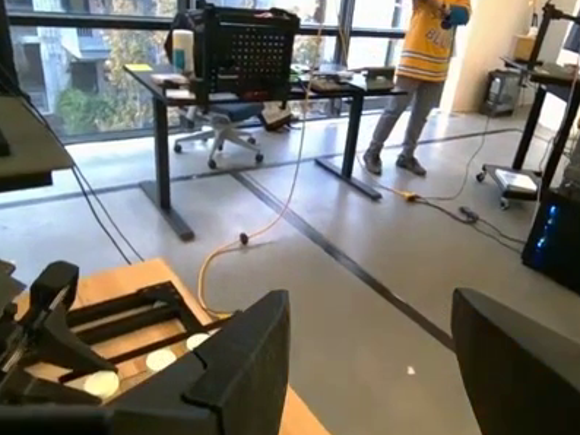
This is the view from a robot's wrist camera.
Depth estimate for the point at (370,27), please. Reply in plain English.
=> About 472 centimeters from the camera.
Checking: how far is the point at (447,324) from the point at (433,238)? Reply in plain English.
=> About 81 centimeters.
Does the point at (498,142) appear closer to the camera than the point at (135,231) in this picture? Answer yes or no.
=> no
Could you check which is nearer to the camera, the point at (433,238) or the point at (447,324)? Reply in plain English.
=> That would be the point at (447,324).
